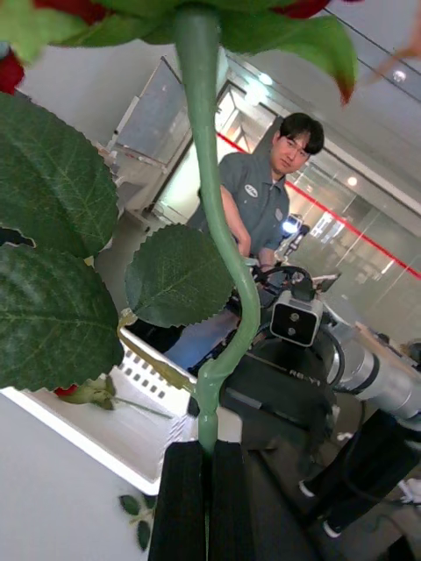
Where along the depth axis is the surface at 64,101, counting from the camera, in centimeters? 263.2 centimeters.
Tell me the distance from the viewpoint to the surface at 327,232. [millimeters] 5213 millimeters.
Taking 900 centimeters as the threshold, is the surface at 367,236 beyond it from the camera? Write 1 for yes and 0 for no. 0
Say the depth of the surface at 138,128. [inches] 148.0 inches.
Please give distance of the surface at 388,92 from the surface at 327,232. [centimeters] 228.6 centimeters.
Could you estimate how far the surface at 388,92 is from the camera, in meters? 3.179 meters.
